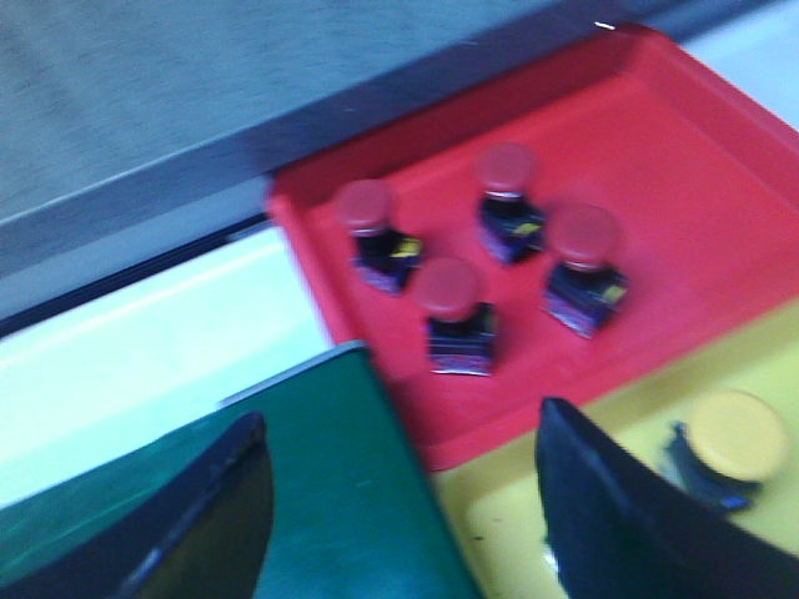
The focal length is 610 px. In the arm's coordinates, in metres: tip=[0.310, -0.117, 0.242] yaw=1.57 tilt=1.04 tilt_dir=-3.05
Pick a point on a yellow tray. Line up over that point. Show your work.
Yellow tray: at (524, 525)
Spot straight below the gripper: below the picture
Offset right in the picture: about 0.022 m
Offset up in the picture: about 0.053 m
Picture right, in the arm's axes = (cos(yaw), sin(yaw)) = (cos(1.57), sin(1.57)) = (0.001, 1.000)
Picture up, in the arm's axes = (-sin(yaw), cos(yaw)) = (-1.000, 0.001)
Move = offset right * picture right + offset up * picture up = 0.022 * (0.001, 1.000) + 0.053 * (-1.000, 0.001) = (-0.053, 0.022) m
Target = tip + move = (0.310, -0.117) + (-0.053, 0.022) = (0.257, -0.095) m
Length of the move = sqrt((-0.053)^2 + 0.022^2) = 0.057 m
Lined up already (within 0.02 m)? 0.057 >= 0.02, so no
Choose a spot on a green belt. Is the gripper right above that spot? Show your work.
Green belt: at (338, 501)
Spot straight below the gripper: below the picture
Offset right in the picture: about -0.058 m
Offset up in the picture: about 0.047 m
Picture right, in the arm's axes = (cos(yaw), sin(yaw)) = (cos(1.57), sin(1.57)) = (0.001, 1.000)
Picture up, in the arm's axes = (-sin(yaw), cos(yaw)) = (-1.000, 0.001)
Move = offset right * picture right + offset up * picture up = -0.058 * (0.001, 1.000) + 0.047 * (-1.000, 0.001) = (-0.047, -0.058) m
Target = tip + move = (0.310, -0.117) + (-0.047, -0.058) = (0.263, -0.175) m
Length of the move = sqrt((-0.047)^2 + (-0.058)^2) = 0.075 m
Lined up (within 0.02 m)? 0.075 >= 0.02, so no
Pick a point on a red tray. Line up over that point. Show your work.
Red tray: at (699, 164)
Spot straight below the gripper: below the picture
Offset right in the picture: about 0.173 m
Offset up in the picture: about 0.282 m
Picture right, in the arm's axes = (cos(yaw), sin(yaw)) = (cos(1.57), sin(1.57)) = (0.001, 1.000)
Picture up, in the arm's axes = (-sin(yaw), cos(yaw)) = (-1.000, 0.001)
Move = offset right * picture right + offset up * picture up = 0.173 * (0.001, 1.000) + 0.282 * (-1.000, 0.001) = (-0.282, 0.173) m
Target = tip + move = (0.310, -0.117) + (-0.282, 0.173) = (0.028, 0.056) m
Length of the move = sqrt((-0.282)^2 + 0.173^2) = 0.331 m
Lined up already (within 0.02 m)? 0.331 >= 0.02, so no
